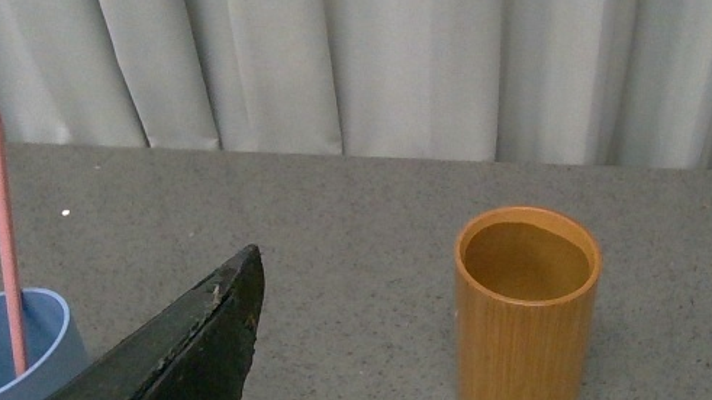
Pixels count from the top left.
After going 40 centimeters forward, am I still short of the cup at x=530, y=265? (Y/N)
N
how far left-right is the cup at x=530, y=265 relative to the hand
right by 4.9 centimeters
